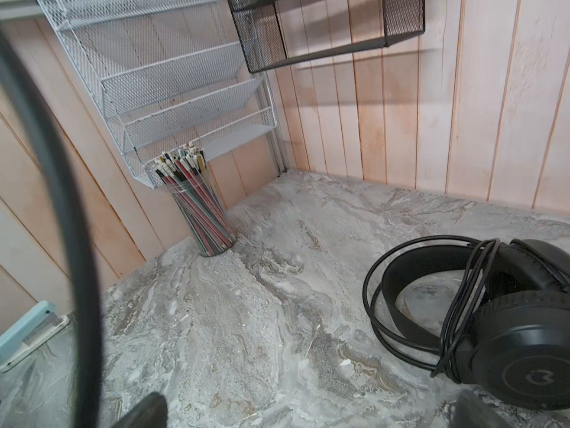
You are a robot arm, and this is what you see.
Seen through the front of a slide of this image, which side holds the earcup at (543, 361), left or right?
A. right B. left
A
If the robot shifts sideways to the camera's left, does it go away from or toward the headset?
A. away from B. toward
A
